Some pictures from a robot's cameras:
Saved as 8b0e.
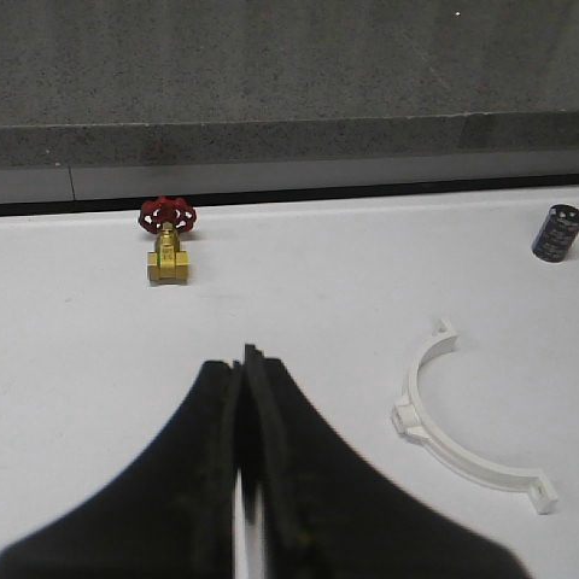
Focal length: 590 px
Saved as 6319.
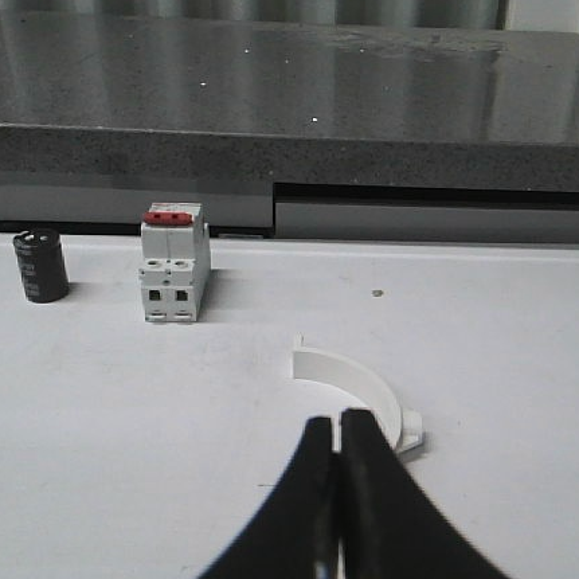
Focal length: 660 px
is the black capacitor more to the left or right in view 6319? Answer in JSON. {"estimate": "left"}
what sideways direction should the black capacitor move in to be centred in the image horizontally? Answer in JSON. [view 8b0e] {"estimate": "left"}
